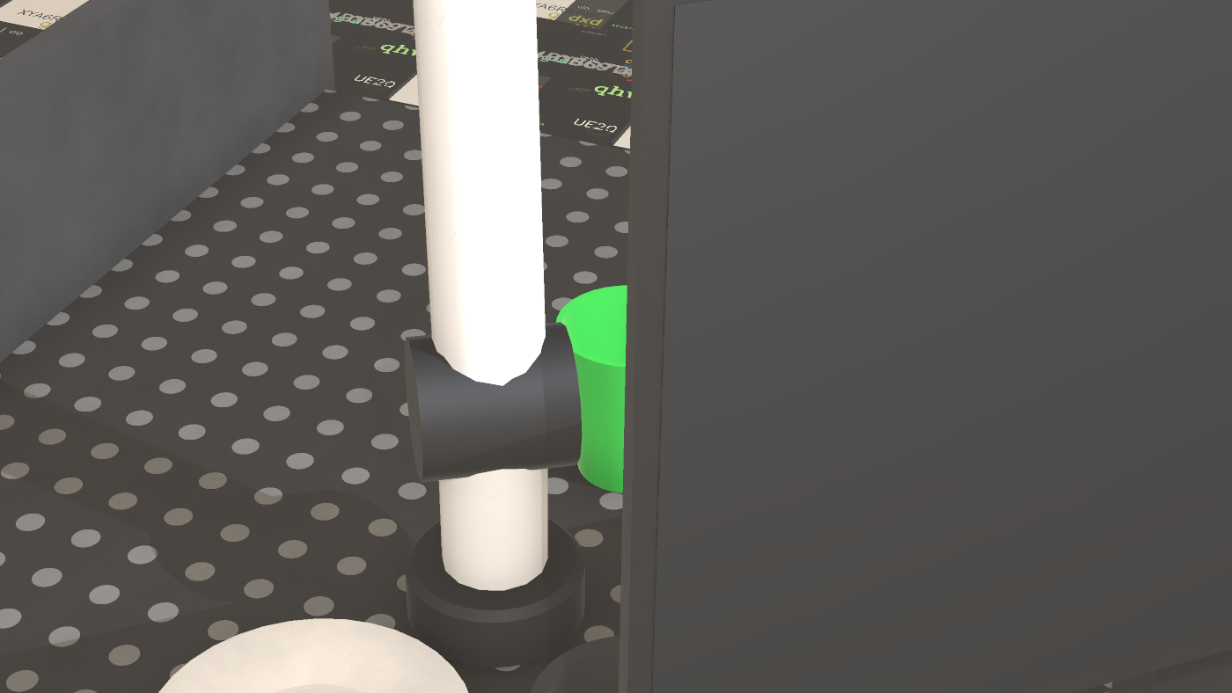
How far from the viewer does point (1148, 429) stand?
2.375 ft

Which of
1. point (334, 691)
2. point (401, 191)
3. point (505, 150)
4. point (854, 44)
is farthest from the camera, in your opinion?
point (401, 191)

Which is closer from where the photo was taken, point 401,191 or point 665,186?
point 665,186

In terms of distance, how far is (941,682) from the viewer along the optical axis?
2.479ft

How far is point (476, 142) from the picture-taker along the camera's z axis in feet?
2.77

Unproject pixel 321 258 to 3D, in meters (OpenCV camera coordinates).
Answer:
(-0.181, -0.054, 1.269)

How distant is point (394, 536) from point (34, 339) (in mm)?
285

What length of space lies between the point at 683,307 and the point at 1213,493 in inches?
9.80

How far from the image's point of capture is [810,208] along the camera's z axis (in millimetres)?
618

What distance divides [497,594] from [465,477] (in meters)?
0.07

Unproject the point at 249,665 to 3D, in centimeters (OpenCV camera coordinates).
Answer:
(-16.8, 14.6, 94.4)

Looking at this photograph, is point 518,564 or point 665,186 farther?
point 518,564

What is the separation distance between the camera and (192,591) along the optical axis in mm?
1004

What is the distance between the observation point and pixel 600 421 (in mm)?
1046

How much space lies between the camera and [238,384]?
1.15 metres

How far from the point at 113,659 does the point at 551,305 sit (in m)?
0.37

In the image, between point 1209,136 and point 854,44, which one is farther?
point 1209,136

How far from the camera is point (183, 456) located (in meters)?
1.09

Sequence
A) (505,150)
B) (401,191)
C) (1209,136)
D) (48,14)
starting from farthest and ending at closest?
(48,14)
(401,191)
(505,150)
(1209,136)

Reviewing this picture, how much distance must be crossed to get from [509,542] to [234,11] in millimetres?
527

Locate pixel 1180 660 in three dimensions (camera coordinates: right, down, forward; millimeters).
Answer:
(220, 122, 801)

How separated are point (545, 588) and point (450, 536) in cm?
5.0

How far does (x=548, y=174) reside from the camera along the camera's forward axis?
1363 millimetres
